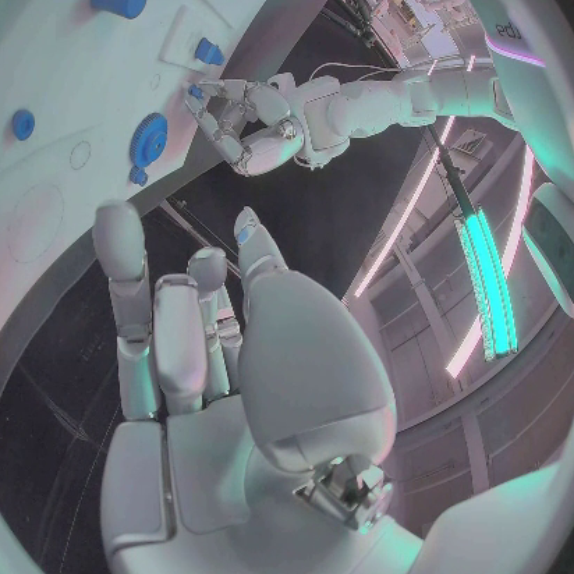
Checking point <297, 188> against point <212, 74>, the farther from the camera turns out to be point <297, 188>.
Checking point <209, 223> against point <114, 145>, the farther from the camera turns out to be point <209, 223>.
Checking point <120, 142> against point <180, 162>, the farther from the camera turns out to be point <180, 162>.
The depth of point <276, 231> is 1020 mm.
